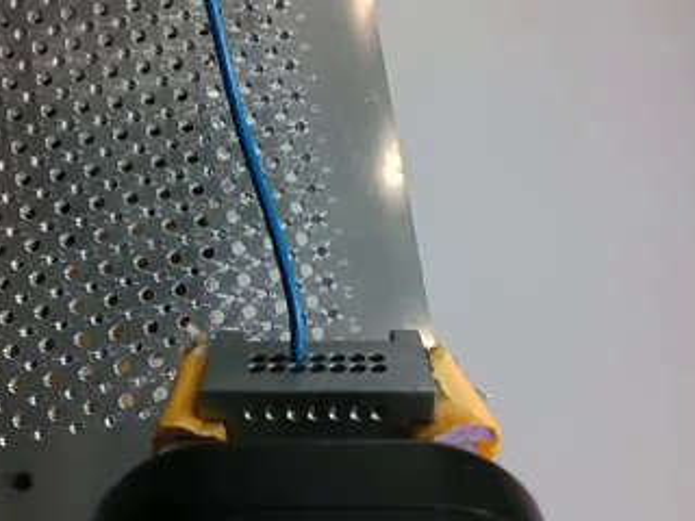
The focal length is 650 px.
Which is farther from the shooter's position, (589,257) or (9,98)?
(589,257)

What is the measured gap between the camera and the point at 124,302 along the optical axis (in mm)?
385

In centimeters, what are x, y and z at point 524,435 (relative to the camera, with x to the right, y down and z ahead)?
(11.4, 11.3, 43.0)

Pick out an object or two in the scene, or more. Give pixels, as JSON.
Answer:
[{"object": "dark grey rectangular connector", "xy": [318, 376]}]

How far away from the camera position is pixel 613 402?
442mm

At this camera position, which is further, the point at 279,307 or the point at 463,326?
the point at 463,326

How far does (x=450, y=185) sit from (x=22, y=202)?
0.875 feet

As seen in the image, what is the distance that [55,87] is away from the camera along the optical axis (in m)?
0.393

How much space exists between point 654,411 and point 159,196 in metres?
0.352

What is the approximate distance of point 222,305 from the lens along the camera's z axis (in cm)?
39.4

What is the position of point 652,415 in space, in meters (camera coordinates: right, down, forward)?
(0.202, 0.103, 0.447)

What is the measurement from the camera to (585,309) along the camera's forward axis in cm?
44.3

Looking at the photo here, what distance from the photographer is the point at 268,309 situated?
1.306 feet

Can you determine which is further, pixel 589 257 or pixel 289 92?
pixel 589 257

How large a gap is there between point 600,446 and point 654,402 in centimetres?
4.7

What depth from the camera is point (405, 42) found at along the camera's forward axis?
1.444ft

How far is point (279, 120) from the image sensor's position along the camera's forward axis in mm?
417

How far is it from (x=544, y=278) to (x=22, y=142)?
339 mm
